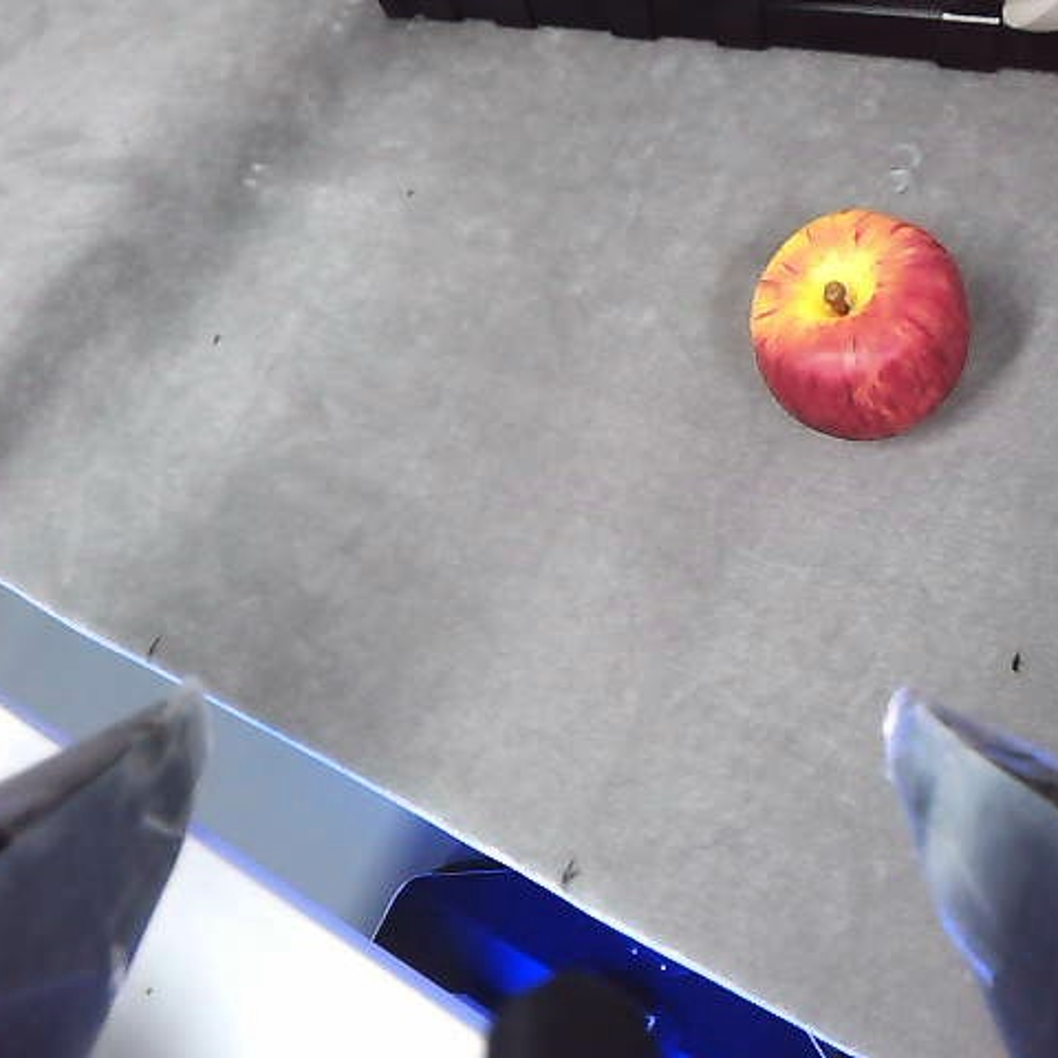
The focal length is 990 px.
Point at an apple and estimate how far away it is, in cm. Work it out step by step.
Position in the image: (860, 325)
Endpoints: (860, 210), (860, 439)
Apparent span = 439 - 210 = 229 px
Actual span ≈ 7.5 cm
Depth = focal length × actual span / apparent span = 990 × 7.5 / 229 = 32.4 cm
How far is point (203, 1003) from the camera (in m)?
0.370
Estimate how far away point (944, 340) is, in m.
0.310
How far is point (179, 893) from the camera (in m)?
0.391
